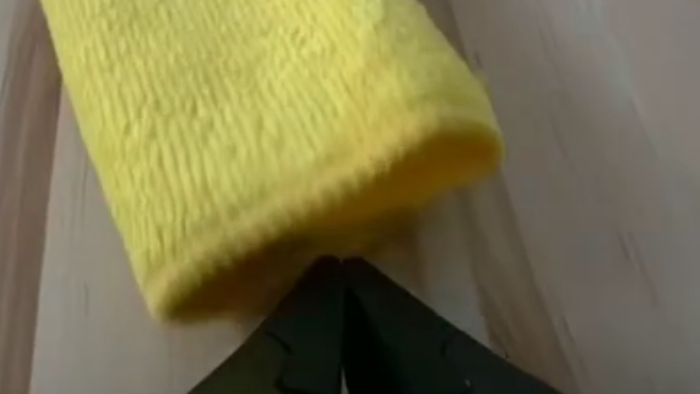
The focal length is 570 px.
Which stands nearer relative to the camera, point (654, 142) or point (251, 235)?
point (251, 235)

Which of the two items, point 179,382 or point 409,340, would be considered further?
point 179,382

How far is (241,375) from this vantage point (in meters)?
0.061

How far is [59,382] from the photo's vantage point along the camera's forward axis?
100 millimetres

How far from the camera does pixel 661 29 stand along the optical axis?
124 mm

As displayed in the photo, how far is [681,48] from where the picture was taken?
12.2cm

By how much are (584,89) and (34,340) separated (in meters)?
0.118

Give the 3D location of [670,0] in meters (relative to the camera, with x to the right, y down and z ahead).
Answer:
(0.068, -0.042, 0.127)

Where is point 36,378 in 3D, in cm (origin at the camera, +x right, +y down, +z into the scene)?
(-5.8, 3.4, 10.0)

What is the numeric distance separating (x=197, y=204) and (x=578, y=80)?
0.266 feet

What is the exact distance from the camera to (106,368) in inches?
3.95

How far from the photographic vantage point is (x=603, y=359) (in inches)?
3.88

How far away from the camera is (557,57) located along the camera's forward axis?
0.402 feet

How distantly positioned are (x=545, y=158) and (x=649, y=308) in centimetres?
3.2

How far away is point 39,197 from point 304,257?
6.1 cm

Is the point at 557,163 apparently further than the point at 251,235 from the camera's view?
Yes

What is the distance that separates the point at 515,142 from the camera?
0.116 metres

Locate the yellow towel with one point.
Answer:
(241, 75)
